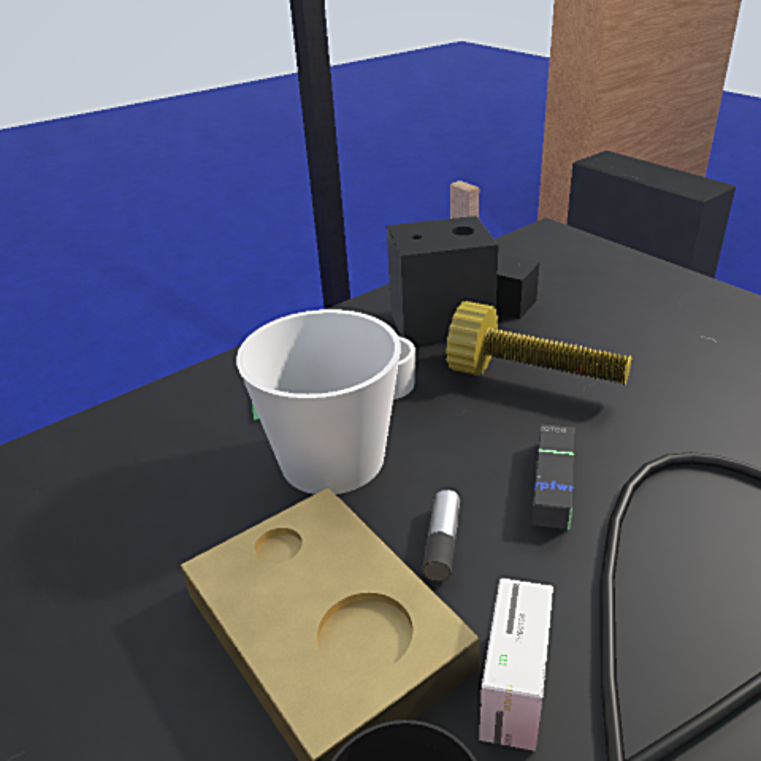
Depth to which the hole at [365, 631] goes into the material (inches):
0.2
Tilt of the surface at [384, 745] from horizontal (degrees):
89
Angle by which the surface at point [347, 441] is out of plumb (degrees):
10
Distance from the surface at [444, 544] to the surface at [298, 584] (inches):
2.9
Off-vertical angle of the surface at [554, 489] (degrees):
90
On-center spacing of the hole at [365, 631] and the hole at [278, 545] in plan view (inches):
2.6
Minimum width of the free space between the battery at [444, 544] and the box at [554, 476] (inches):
1.5
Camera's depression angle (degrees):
35
